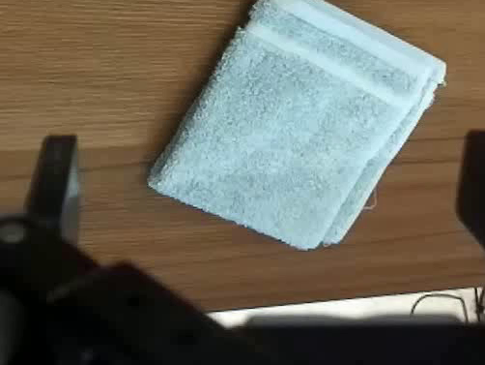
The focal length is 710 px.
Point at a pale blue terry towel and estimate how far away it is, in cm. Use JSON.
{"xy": [315, 97], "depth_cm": 52.5}
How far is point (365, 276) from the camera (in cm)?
63.3
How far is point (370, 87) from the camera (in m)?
0.525
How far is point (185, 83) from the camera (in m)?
0.514
